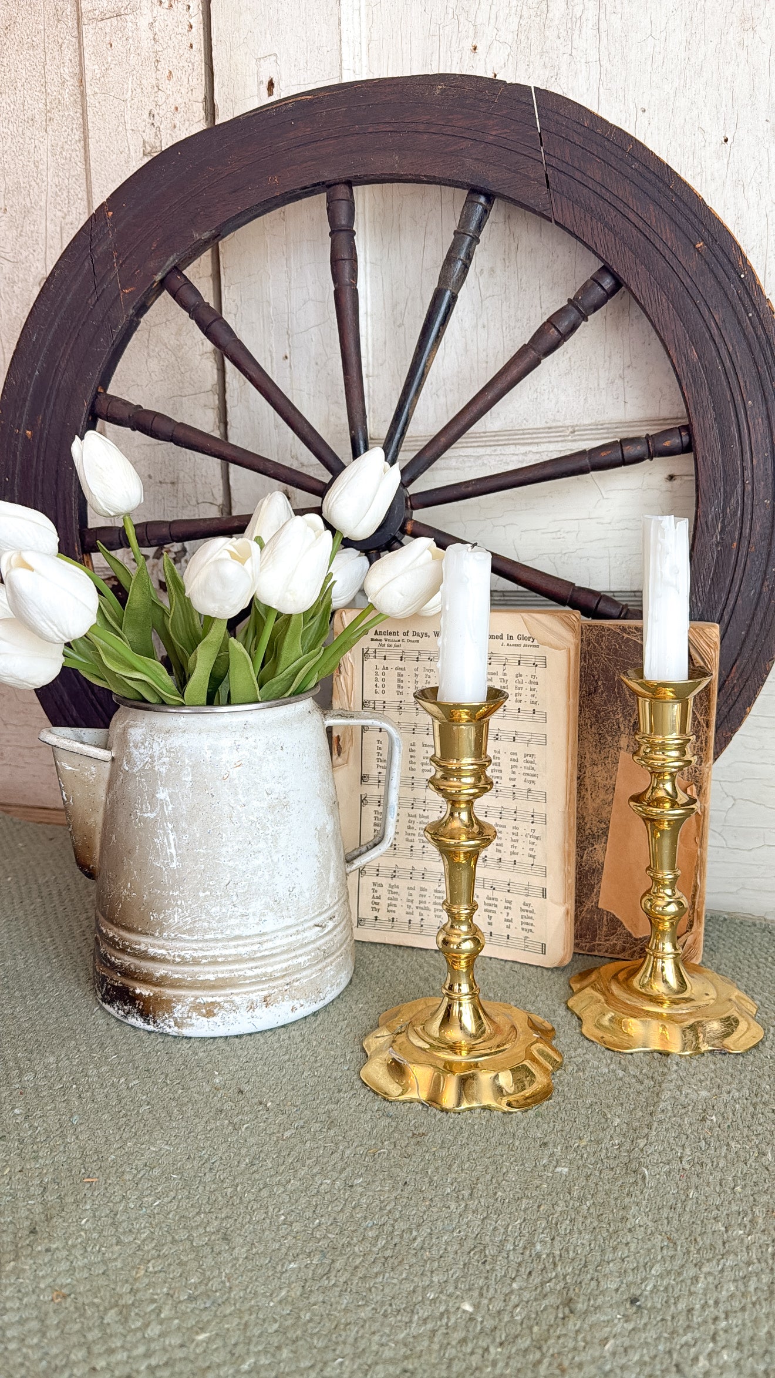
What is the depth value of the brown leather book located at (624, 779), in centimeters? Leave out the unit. 80.7
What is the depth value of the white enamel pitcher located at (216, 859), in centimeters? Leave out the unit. 70.3
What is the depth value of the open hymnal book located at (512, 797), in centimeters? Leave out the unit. 80.2
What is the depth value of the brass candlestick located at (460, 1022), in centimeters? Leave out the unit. 69.1
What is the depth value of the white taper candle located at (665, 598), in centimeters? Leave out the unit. 70.6
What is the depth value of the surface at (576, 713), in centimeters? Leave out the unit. 78.9
